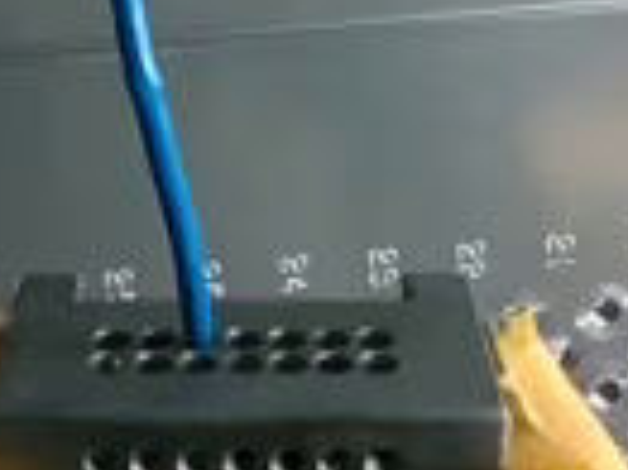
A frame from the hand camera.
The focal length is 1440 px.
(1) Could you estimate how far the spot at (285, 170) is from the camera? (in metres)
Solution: 0.32 metres.
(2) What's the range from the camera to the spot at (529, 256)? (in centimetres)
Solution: 33 centimetres.
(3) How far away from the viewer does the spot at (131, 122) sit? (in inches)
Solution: 12 inches.
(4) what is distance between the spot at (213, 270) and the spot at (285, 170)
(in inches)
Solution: 1 inch.
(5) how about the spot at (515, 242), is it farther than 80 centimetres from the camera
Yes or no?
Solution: No.
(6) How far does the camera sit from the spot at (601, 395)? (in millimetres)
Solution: 344 millimetres.
